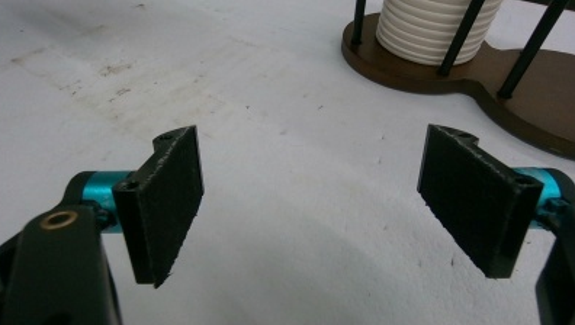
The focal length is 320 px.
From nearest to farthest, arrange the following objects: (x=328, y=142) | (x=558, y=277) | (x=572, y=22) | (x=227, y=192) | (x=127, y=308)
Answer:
(x=558, y=277) → (x=127, y=308) → (x=227, y=192) → (x=328, y=142) → (x=572, y=22)

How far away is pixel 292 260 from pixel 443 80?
152mm

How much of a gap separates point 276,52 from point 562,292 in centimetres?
21.6

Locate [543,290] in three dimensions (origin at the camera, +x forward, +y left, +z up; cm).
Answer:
(6.7, -5.5, -2.7)

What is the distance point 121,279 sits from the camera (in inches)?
4.67

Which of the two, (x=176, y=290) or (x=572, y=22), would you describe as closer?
(x=176, y=290)

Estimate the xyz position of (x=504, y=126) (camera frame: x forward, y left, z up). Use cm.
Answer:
(18.3, -12.6, 2.1)

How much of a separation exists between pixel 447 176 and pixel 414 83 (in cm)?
12.5

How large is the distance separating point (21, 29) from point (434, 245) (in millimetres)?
341

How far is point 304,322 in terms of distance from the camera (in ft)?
0.365

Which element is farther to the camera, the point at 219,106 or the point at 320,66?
the point at 320,66

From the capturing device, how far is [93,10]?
285 mm

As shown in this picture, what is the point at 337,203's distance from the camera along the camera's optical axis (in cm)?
14.7

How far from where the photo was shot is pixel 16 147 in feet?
0.542

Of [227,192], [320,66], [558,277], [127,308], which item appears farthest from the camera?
[320,66]

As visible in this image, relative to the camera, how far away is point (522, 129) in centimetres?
17.5

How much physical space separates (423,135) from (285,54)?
118 millimetres

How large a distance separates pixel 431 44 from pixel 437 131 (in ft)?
0.411

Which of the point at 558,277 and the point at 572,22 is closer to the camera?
the point at 558,277

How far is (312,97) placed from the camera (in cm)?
20.1

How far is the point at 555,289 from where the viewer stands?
0.064m

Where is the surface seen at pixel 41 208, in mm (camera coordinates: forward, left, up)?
(140, 111, -21)

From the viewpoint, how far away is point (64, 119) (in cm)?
18.1
